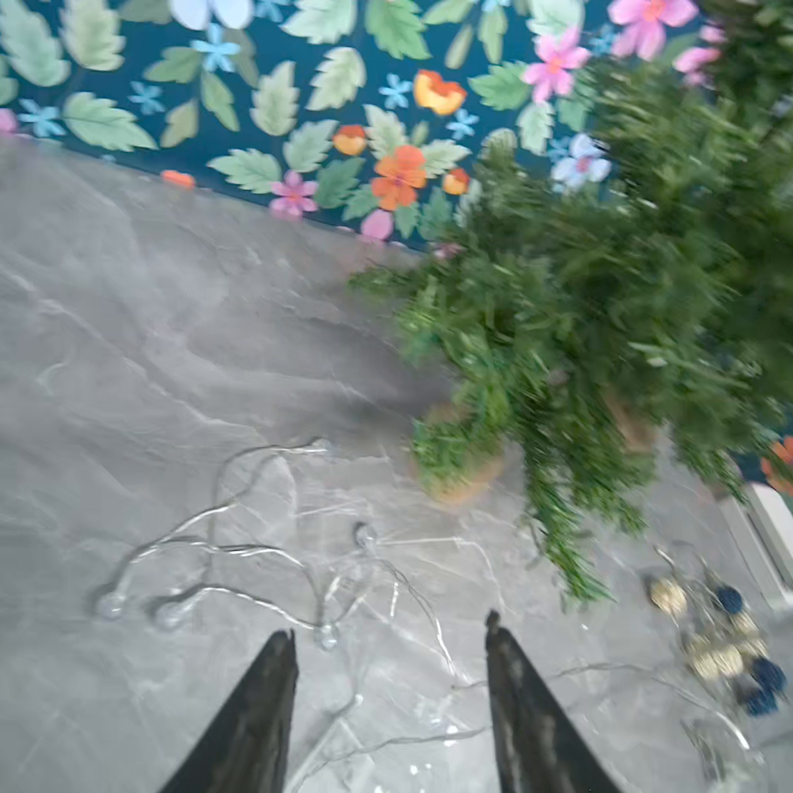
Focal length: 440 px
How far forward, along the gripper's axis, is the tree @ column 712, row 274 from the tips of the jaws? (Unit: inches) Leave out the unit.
6.3
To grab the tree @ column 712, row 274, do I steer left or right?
right
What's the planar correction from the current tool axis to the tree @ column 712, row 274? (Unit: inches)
right by 6.2 and up by 1.6
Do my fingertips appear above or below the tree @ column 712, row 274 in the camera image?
below
